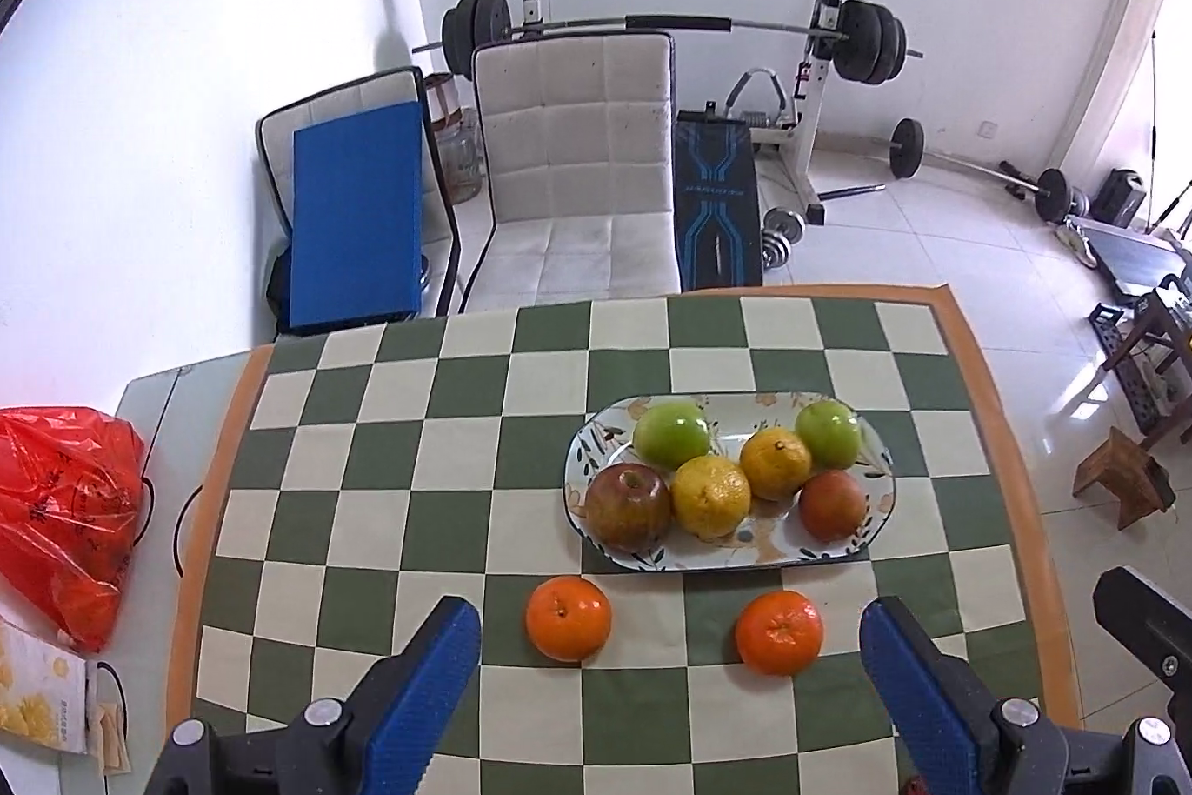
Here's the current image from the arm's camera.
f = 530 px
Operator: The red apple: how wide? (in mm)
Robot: 67
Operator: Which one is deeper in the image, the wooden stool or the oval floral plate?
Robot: wooden stool
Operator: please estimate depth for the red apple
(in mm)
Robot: 372
